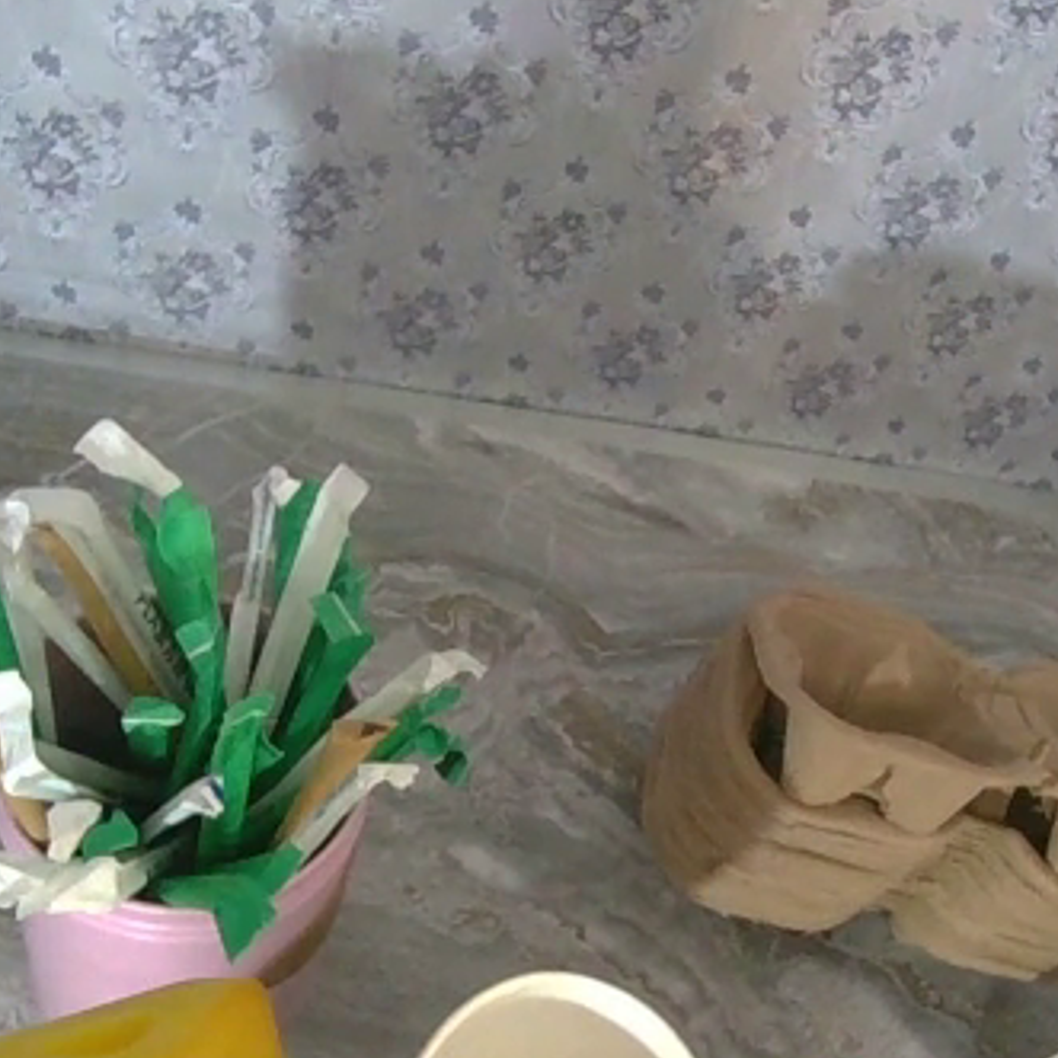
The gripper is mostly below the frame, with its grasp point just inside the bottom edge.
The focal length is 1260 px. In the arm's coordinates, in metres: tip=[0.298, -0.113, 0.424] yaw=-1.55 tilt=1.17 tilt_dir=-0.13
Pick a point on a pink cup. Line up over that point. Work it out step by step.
Pink cup: at (116, 938)
Going straight down, the gripper lands: below the image
Error right in the image: about -0.073 m
Error up in the image: about 0.111 m
Image right, in the arm's axes = (cos(yaw), sin(yaw)) = (cos(-1.55), sin(-1.55)) = (0.021, -1.000)
Image up, in the arm's axes = (-sin(yaw), cos(yaw)) = (1.000, 0.021)
Move = error right * image right + error up * image up = -0.073 * (0.021, -1.000) + 0.111 * (1.000, 0.021) = (0.109, 0.075) m
Target = tip + move = (0.298, -0.113) + (0.109, 0.075) = (0.407, -0.038) m
Length of the move = sqrt(0.109^2 + 0.075^2) = 0.132 m
Lined up already (within 0.02 m)? 0.132 >= 0.02, so no
